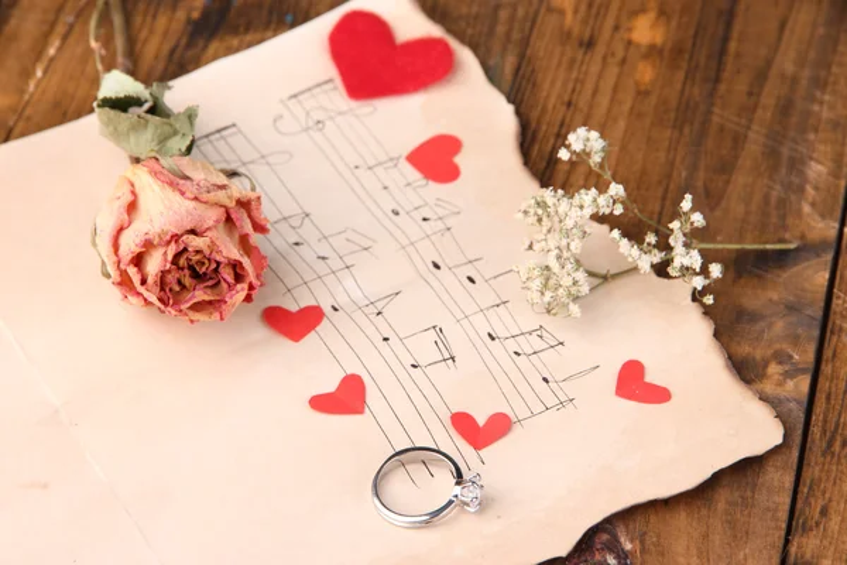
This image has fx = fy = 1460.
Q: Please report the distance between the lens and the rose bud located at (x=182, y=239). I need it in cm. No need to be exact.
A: 33 centimeters
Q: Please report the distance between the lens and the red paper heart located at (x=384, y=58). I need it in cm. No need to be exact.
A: 40 centimeters
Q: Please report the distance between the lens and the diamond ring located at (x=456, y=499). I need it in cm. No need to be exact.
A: 32 centimeters
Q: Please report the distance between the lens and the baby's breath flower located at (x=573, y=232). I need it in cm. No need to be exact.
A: 34 centimeters
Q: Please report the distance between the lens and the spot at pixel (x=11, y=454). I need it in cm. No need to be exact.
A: 33 centimeters
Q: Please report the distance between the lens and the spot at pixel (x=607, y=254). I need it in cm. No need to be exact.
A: 36 centimeters
